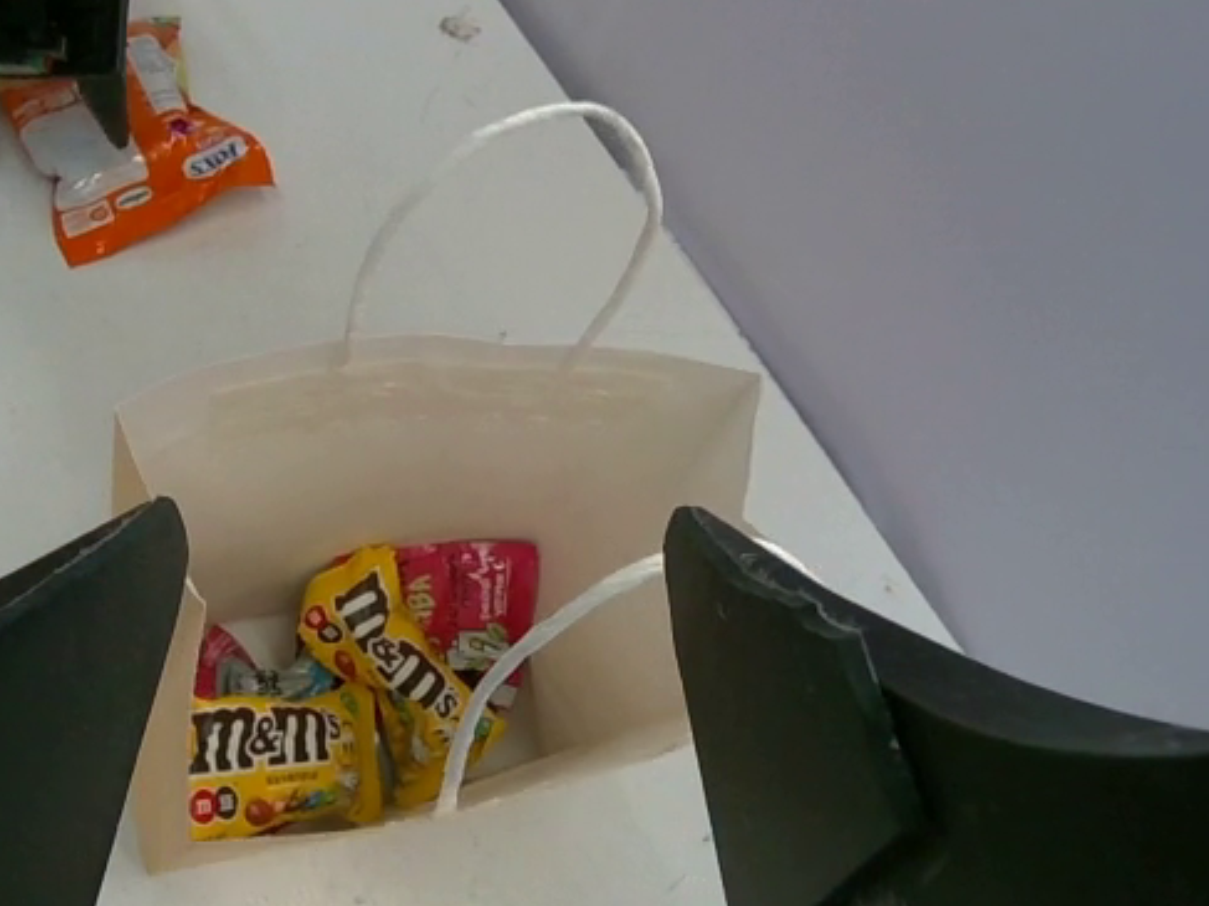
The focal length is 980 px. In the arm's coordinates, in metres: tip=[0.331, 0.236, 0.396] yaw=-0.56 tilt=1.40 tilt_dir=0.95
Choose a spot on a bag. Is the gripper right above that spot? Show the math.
Bag: at (301, 455)
Where the gripper would land: (229, 783)
Gap right in the picture ≈ 0.003 m
Gap up in the picture ≈ 0.095 m
Picture right, in the arm's axes = (cos(yaw), sin(yaw)) = (cos(-0.56), sin(-0.56)) = (0.847, -0.531)
Picture up, in the arm's axes = (-sin(yaw), cos(yaw)) = (0.531, 0.847)
Move = gap right · picture right + gap up · picture up = 0.003 · (0.847, -0.531) + 0.095 · (0.531, 0.847) = (0.053, 0.079) m
Target = tip + move = (0.331, 0.236) + (0.053, 0.079) = (0.384, 0.315) m
Length of the move = √(0.053² + 0.079²) = 0.095 m
Lined up (within 0.02 m)? 0.095 ≥ 0.02, so no
